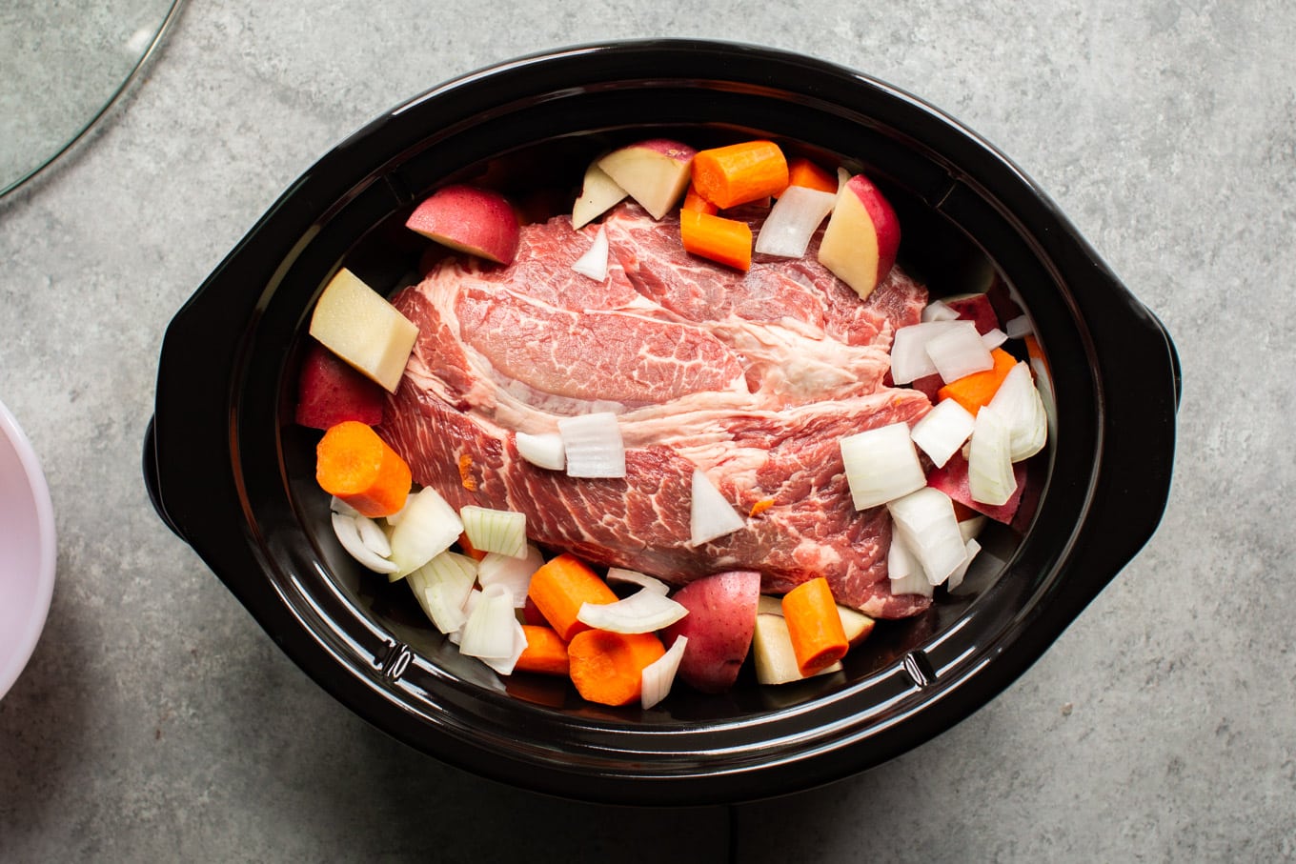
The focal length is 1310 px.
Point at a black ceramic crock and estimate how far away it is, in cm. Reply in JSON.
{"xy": [548, 141], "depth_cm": 46.1}
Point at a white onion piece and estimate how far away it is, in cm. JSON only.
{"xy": [633, 612], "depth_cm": 47.7}
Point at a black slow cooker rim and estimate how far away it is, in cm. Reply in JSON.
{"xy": [386, 662], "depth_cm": 46.3}
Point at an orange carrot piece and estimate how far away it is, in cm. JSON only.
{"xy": [814, 626], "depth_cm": 47.0}
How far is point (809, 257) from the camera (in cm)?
48.6
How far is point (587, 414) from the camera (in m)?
0.478
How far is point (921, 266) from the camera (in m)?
0.505
